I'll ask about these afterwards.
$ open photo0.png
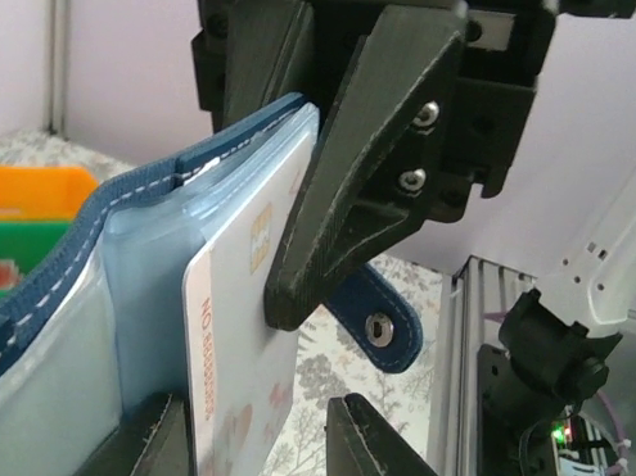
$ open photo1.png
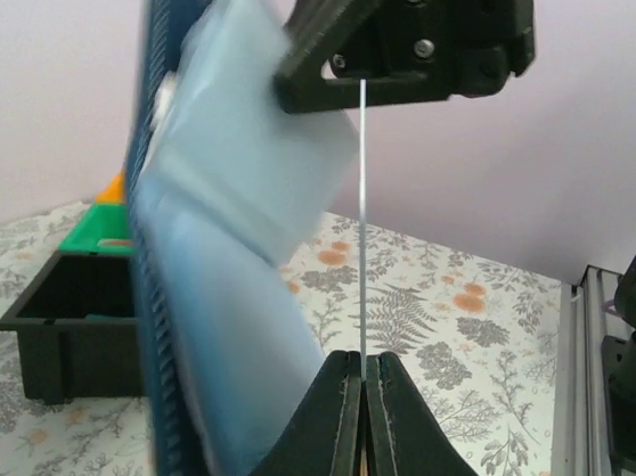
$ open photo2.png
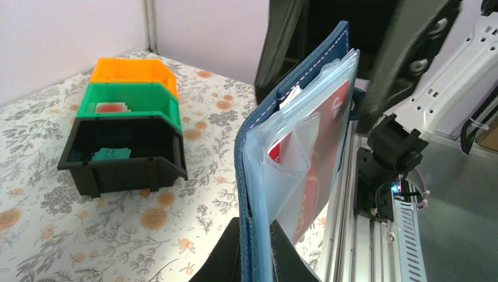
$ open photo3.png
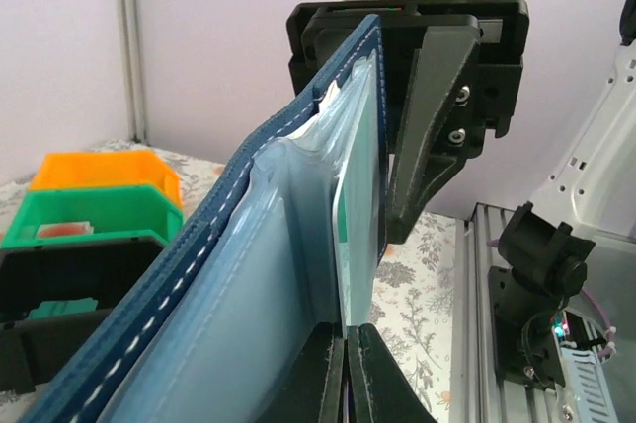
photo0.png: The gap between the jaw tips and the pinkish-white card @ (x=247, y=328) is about 2 centimetres.
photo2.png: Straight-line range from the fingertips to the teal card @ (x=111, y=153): 45 centimetres.
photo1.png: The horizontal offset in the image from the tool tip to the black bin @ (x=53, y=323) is 23 centimetres left.
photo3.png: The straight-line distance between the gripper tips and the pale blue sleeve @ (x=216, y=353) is 4 centimetres.
